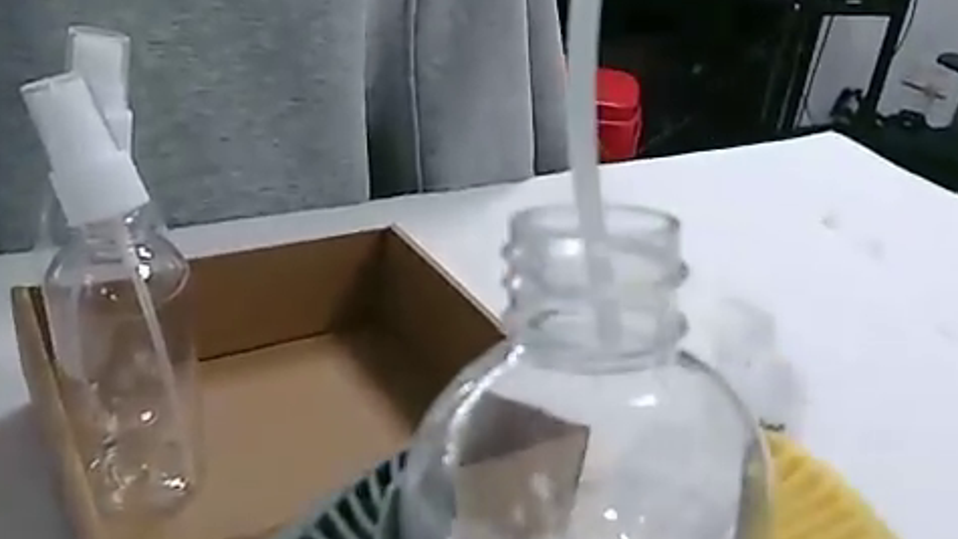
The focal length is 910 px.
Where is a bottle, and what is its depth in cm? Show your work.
Position in the image: (585, 475)
Opposite edges: (402, 476), (765, 476)
Size in the image = 765 - 402 = 363 px
Actual size: about 4.3 cm
Distance from the camera = focal length * actual size / size in the image = 910 * 4.3 / 363 = 10.8 cm
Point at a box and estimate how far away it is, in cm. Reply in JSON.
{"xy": [331, 338], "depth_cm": 42.1}
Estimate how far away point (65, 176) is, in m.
0.27
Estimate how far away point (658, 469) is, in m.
0.10
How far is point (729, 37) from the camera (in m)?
2.04
